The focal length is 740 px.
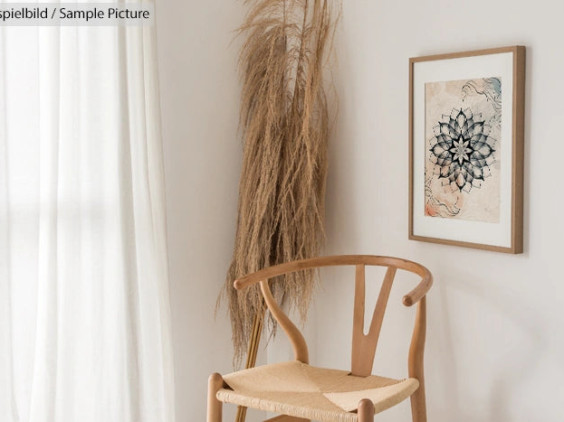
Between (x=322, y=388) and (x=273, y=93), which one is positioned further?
(x=273, y=93)

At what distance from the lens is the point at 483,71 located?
2.26m

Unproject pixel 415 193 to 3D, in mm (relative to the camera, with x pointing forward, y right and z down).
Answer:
(2523, 452, -58)

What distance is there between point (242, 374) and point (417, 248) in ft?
2.46

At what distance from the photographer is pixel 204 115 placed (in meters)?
2.82

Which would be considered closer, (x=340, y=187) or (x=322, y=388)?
(x=322, y=388)

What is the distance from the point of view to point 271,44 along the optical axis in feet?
8.94

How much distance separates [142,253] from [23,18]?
0.83 meters

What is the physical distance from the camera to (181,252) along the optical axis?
9.19 ft

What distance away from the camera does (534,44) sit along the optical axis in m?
2.15

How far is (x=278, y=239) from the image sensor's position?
2.71 meters

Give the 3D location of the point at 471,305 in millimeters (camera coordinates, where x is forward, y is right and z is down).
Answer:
(2393, 609, 306)

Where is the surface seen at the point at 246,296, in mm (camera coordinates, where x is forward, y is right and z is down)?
(2741, -130, 317)

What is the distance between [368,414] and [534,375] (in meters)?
0.59

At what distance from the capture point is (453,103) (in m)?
2.37

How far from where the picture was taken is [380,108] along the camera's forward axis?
2656mm

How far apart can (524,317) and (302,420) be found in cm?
93

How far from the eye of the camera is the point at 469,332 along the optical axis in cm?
240

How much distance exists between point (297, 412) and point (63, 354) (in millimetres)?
803

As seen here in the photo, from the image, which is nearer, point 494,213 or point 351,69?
point 494,213

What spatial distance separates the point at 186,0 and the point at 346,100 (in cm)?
70
